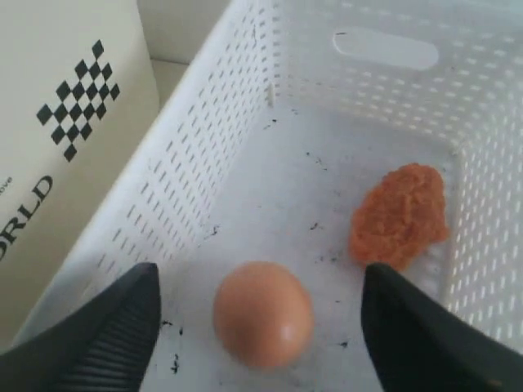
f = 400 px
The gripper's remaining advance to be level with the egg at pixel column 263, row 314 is 2 cm.
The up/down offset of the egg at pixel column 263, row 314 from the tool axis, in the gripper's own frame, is 3 cm down.
